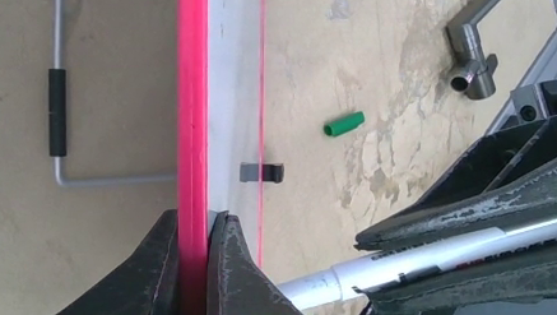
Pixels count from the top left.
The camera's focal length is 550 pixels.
(1) Let me know the depth of the spot at pixel (426,13). I need it in centimetres. Number only.
Solution: 56.1
(2) What depth does the camera see the spot at pixel (351,21) at? I need it in centimetres. Number only.
Solution: 49.0
(3) Given the spot at pixel (143,207) and the spot at pixel (185,268), return the one closer to the camera.
Solution: spot at pixel (185,268)
(4) The spot at pixel (426,13) is how far from the spot at pixel (500,202)? I need it in centimetres. Number only.
Solution: 44.9
(5) What depth does the camera see the spot at pixel (499,293) at? I need it in centimetres. Number only.
Solution: 14.8
